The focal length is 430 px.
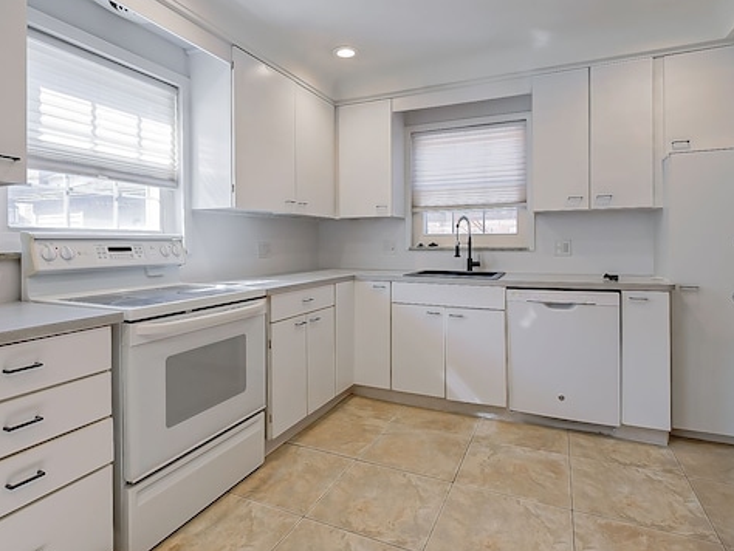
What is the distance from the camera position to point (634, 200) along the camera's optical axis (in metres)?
2.73

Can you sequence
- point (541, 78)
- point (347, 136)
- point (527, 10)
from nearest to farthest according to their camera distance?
point (527, 10), point (541, 78), point (347, 136)

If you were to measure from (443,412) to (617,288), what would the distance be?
1372 millimetres

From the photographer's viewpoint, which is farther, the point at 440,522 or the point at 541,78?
the point at 541,78

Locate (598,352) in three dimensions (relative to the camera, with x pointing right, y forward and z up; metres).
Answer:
(1.38, 2.59, -0.45)

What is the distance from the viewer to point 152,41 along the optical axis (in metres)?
2.28

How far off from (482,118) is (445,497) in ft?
8.95

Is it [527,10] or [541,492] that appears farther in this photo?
[527,10]

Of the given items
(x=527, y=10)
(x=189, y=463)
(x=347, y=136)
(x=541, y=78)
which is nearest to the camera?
(x=189, y=463)

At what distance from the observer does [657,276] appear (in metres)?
2.82

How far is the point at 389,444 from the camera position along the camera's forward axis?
2.54 meters

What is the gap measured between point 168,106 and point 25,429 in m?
1.83

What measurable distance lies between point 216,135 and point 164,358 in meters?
1.37

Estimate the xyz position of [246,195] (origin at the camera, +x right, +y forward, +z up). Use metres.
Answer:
(-0.71, 2.51, 0.47)

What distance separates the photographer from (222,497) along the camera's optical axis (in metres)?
2.02

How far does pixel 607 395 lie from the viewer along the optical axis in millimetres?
2586

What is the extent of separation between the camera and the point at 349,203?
3.50 meters

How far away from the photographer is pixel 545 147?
2.92 meters

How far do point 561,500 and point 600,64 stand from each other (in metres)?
2.59

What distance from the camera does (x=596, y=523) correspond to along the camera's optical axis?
1824mm

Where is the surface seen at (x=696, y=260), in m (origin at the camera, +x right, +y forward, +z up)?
(1.86, 2.43, 0.09)

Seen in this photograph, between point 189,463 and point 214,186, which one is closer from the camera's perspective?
point 189,463

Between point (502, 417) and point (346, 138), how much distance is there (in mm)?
2401
